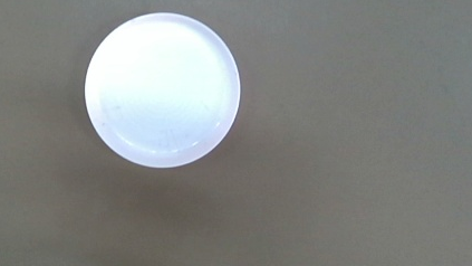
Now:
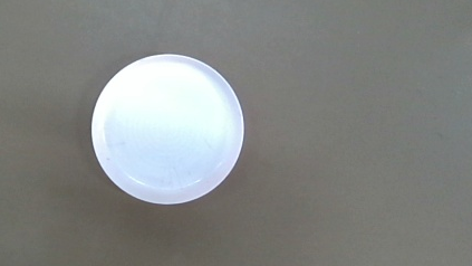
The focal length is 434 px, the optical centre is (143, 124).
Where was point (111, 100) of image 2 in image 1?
[103, 62]
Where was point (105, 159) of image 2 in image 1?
[100, 124]
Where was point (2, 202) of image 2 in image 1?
[0, 172]
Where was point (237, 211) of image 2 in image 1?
[236, 173]
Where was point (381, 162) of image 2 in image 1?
[383, 117]
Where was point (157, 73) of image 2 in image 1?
[150, 33]
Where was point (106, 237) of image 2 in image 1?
[105, 203]
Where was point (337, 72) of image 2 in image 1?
[336, 25]
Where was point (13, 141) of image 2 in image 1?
[8, 109]
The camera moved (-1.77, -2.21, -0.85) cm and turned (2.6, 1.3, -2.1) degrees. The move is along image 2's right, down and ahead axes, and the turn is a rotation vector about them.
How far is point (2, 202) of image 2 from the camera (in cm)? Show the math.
Same point in image 1: (0, 172)
Lens distortion: small
With the camera's turn undone = (0, 172) rotated by (-2.6, -1.3, 2.1) degrees = (-14, 187)
Shift in x = -14 - 2 = -16 px
Pixels from centre = -14 - 143 = -157 px
Depth = (focal length * move right - pixels from centre * move ahead) / shift = (434 * (-1.77) - (-157) * (-0.85)) / (-16) = (-768.18 - 133.45) / (-16) = -901.63 / (-16) = 56.4 cm
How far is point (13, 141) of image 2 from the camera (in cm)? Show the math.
Same point in image 1: (8, 109)
Lens distortion: small
With the camera's turn undone = (8, 109) rotated by (-2.6, -1.3, 2.1) degrees = (-2, 124)
Shift in y = 124 - 141 = -17 px
Pixels from centre = 124 - 124 = 0 px
Depth = (focal length * move down - pixels from centre * move ahead) / shift = (434 * (-2.21) - 0 * (-0.85)) / (-17) = (-959.14 - 0) / (-17) = -959.14 / (-17) = 56.4 cm
